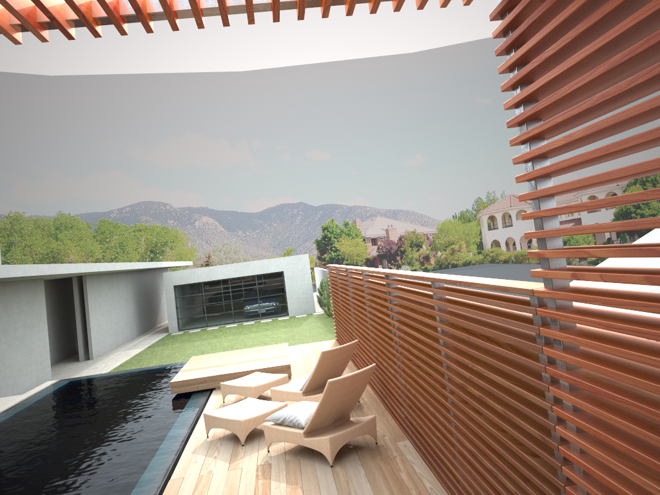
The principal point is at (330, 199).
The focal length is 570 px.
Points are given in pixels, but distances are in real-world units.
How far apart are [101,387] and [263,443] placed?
615cm

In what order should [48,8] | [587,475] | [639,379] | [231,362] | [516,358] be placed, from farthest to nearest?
[231,362] > [516,358] > [587,475] > [48,8] > [639,379]

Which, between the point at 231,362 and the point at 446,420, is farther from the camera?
the point at 231,362

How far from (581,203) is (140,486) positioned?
5277 mm

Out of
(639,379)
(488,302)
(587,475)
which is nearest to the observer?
(639,379)

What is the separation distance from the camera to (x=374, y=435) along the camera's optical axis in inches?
231

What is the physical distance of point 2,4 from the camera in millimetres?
2103

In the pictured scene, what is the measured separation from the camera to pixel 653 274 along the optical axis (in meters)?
1.73

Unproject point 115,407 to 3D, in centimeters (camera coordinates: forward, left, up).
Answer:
(923, 348, -336)

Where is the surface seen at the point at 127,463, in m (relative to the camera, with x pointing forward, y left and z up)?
(6.35, 2.26, -2.94)

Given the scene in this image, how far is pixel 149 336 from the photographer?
25.9 metres

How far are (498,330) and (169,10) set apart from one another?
2287mm

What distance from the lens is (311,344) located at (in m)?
13.0

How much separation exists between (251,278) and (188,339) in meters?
4.93

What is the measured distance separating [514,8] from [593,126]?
861 mm

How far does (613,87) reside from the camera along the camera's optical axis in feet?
5.92

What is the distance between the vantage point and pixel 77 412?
921 centimetres

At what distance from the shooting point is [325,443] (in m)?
5.45

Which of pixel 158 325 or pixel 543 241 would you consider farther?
pixel 158 325

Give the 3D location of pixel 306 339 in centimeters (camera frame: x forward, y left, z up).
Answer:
(1826, 75, -448)

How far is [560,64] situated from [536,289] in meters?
1.00

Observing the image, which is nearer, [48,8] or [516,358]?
[48,8]

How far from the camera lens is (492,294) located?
336 cm
